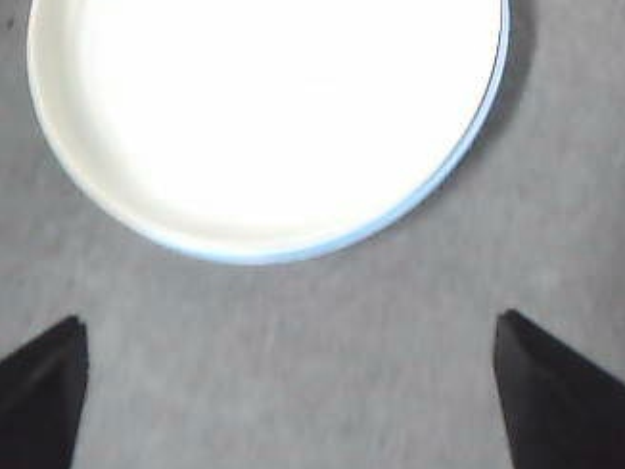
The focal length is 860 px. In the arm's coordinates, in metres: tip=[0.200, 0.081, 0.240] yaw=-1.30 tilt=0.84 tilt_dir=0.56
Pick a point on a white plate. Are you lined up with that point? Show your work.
White plate: pixel (269, 27)
Where the gripper would land if it went straight down: (467, 458)
Offset right in the picture ≈ -0.074 m
Offset up in the picture ≈ 0.186 m
Picture right, in the arm's axes = (cos(yaw), sin(yaw)) = (cos(-1.30), sin(-1.30)) = (0.267, -0.964)
Picture up, in the arm's axes = (-sin(yaw), cos(yaw)) = (0.964, 0.267)
Move = offset right · picture right + offset up · picture up = -0.074 · (0.267, -0.964) + 0.186 · (0.964, 0.267) = (0.160, 0.121) m
Goal = tip + move = (0.200, 0.081) + (0.160, 0.121) = (0.360, 0.202) m
Distance to move = √(0.160² + 0.121²) = 0.201 m
Lined up (within 0.02 m)? 0.201 ≥ 0.02, so no
